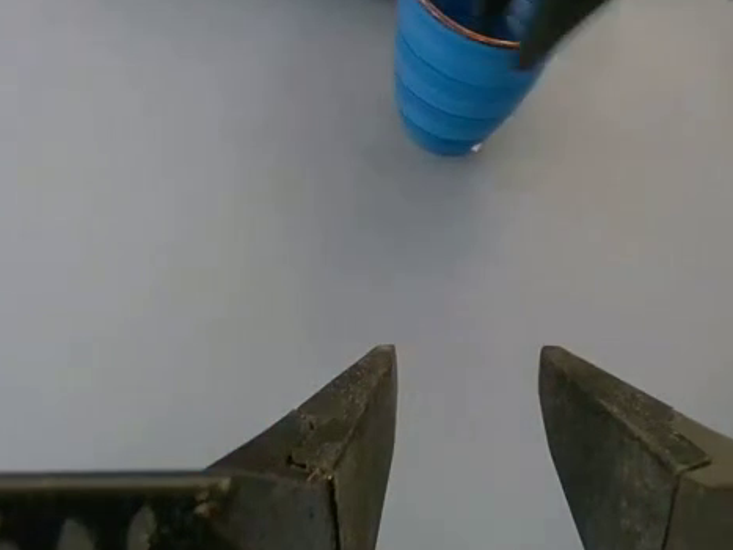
Relative to the camera, the spot at column 262, row 104 sits at a depth of 12.7 in.
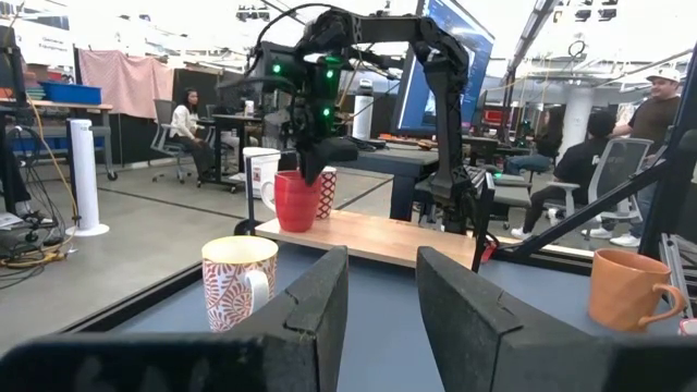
Relative to the camera, the spot at column 278, row 339 sits at a depth of 1.5 in.
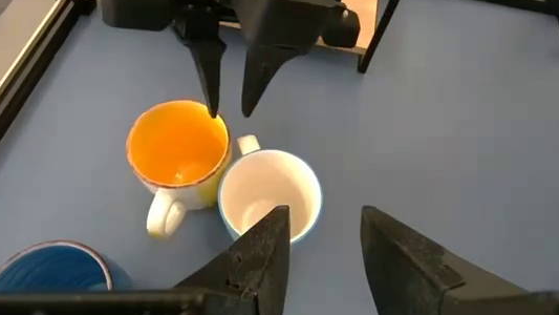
Relative to the camera, the spot at column 181, row 165 sits at a depth of 14.3 in.
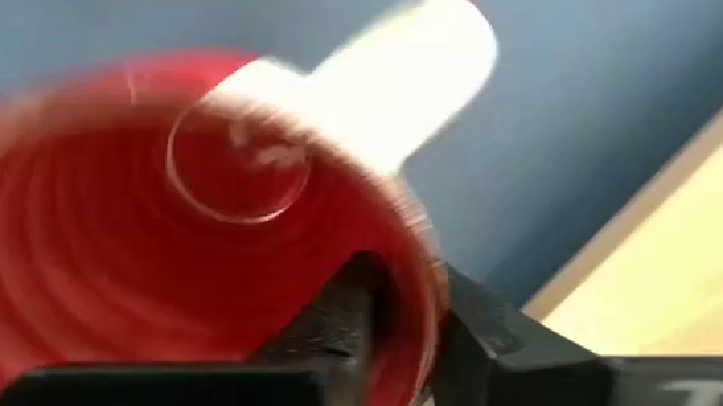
Relative to the camera, the spot at column 5, row 16 sits at a depth of 5.9 in.
